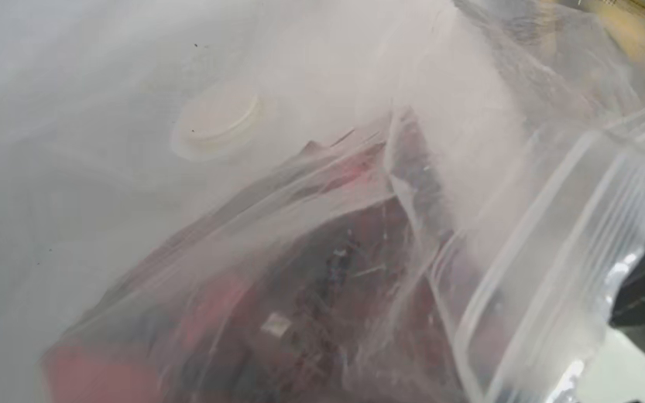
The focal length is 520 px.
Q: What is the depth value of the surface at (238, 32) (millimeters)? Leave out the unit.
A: 357
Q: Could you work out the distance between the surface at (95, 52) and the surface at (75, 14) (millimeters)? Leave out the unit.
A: 31
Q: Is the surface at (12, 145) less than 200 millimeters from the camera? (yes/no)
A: No
